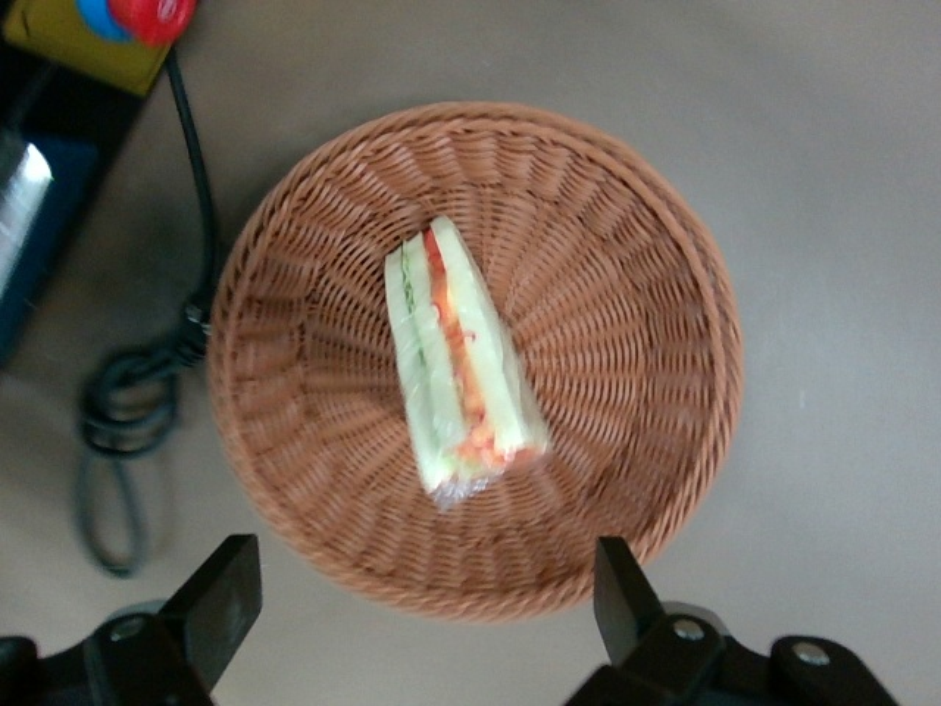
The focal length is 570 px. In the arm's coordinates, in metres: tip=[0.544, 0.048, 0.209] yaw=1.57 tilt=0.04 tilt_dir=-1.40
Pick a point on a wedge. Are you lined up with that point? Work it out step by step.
Wedge: pixel (459, 361)
Where the gripper would land: (453, 450)
Offset right in the image: about 0.001 m
Offset up in the image: about 0.034 m
Image right, in the arm's axes = (cos(yaw), sin(yaw)) = (cos(1.57), sin(1.57)) = (0.001, 1.000)
Image up, in the arm's axes = (-sin(yaw), cos(yaw)) = (-1.000, 0.001)
Move = offset right * image right + offset up * image up = 0.001 * (0.001, 1.000) + 0.034 * (-1.000, 0.001) = (-0.034, 0.001) m
Goal = tip + move = (0.544, 0.048) + (-0.034, 0.001) = (0.510, 0.049) m
Length of the move = sqrt((-0.034)^2 + 0.001^2) = 0.034 m
Lined up (within 0.02 m)? 0.034 >= 0.02, so no
